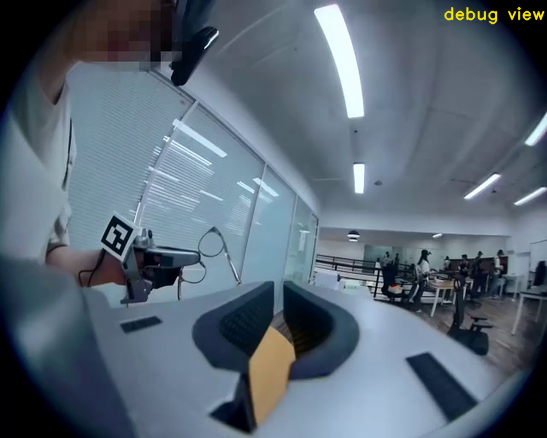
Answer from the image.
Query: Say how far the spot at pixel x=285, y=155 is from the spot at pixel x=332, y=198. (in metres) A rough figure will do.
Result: about 2.9 m
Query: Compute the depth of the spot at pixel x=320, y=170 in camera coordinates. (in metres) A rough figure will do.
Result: about 3.6 m
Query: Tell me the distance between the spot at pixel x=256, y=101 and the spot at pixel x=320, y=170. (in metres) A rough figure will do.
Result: about 2.6 m
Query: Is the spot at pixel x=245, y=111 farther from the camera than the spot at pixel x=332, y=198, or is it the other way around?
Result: the spot at pixel x=332, y=198
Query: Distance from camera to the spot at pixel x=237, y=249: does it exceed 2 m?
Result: no
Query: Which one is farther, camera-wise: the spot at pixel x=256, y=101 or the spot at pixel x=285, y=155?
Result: the spot at pixel x=285, y=155
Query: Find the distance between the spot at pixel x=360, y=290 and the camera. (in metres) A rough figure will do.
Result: about 1.8 m
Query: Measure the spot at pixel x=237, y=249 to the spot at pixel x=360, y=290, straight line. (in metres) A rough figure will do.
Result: about 2.0 m
